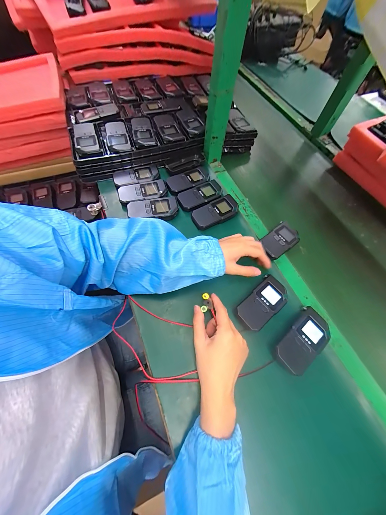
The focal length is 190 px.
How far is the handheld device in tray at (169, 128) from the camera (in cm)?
53.6
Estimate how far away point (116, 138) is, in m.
0.495
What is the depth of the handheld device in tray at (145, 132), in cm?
52.0
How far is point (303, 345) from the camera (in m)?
0.324
